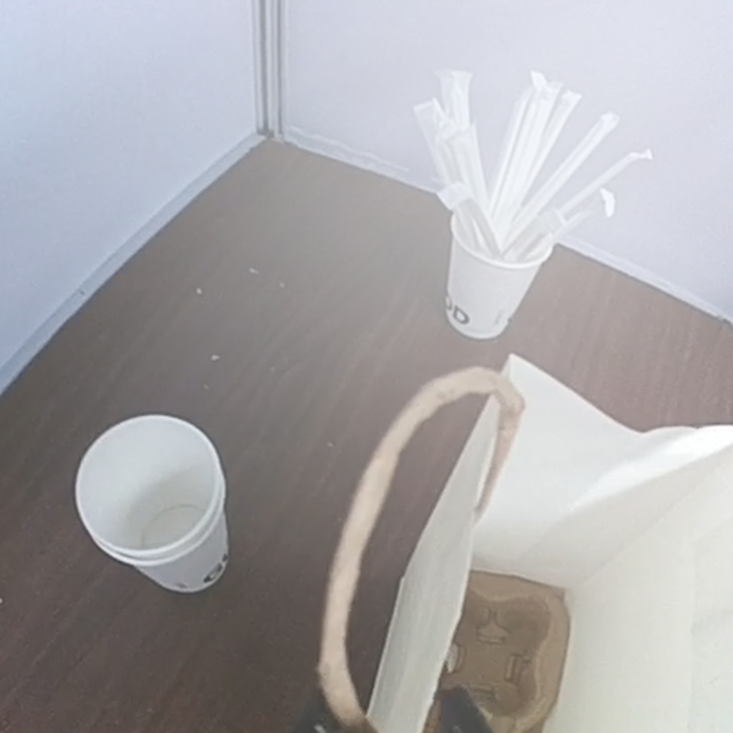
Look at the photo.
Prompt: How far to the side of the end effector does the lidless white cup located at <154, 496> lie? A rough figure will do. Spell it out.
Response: fifteen centimetres to the left

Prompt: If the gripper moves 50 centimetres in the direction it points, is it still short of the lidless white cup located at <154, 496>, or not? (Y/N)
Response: N

